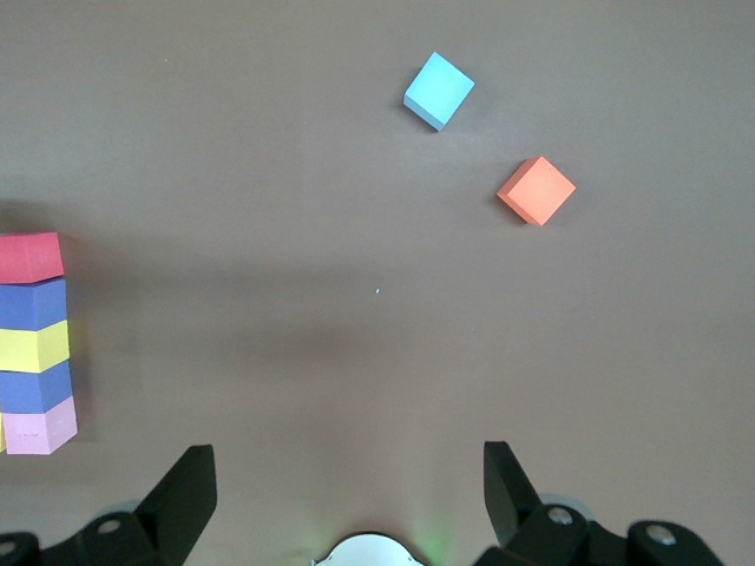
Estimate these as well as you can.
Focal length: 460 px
Operator: Scanning the photo bottom row first and moving up, which gets encountered earlier, the pink block located at (x=30, y=433) or the light blue cube located at (x=441, y=87)?
1. the light blue cube 2. the pink block
Robot: 2. the pink block
Operator: One person says the red block located at (x=30, y=256) is left of the light blue cube located at (x=441, y=87) in the camera view; another says right. Which word did the correct person use: left or right?
1. right 2. left
Robot: 2. left
Operator: With a dark bar growing down from the image's top, would the pink block located at (x=30, y=433) stay uncovered longer than the light blue cube located at (x=441, y=87)?
1. yes 2. no
Robot: 1. yes
Operator: Is it wrong to say the light blue cube located at (x=441, y=87) isn't to the right of the pink block located at (x=30, y=433)?
1. no 2. yes
Robot: 2. yes
Operator: Which image half, right or left, should the arm drop a lid in so it shares a side with the pink block located at (x=30, y=433)?
1. left 2. right
Robot: 1. left
